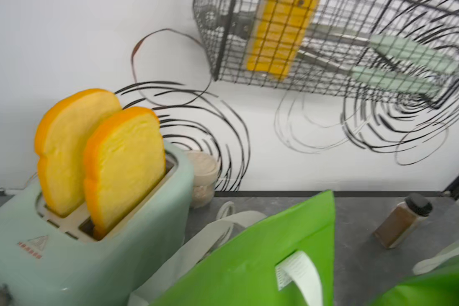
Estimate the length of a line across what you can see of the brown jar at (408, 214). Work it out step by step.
Actual span ~ 11.2 cm
Endpoints: (380, 241), (425, 198)
Span in pixels = sqrt((425 - 380)**2 + (241 - 198)**2) = 62 px
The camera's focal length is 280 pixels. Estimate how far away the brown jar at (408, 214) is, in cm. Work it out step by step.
Depth = focal length * actual span / span in pixels = 280 * 11.2 / 62 = 50.6 cm
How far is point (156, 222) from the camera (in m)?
0.29
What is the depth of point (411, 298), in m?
0.35
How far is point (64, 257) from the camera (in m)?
0.23
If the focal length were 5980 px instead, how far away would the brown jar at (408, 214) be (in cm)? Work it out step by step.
Depth = focal length * actual span / span in pixels = 5980 * 11.2 / 62 = 1080.3 cm
